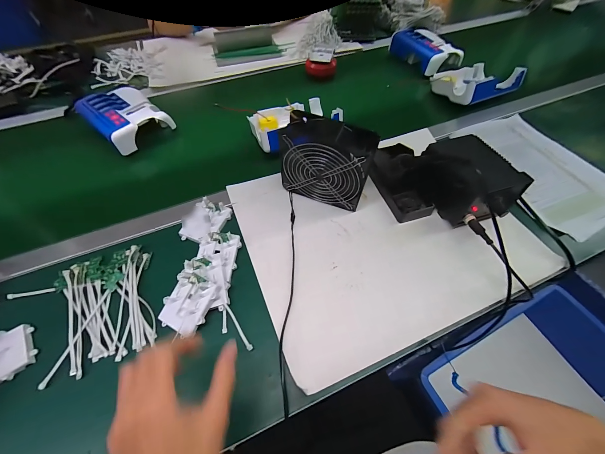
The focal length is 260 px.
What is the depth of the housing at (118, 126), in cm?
59.5
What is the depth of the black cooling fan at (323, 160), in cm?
45.9
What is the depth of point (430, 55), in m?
0.74
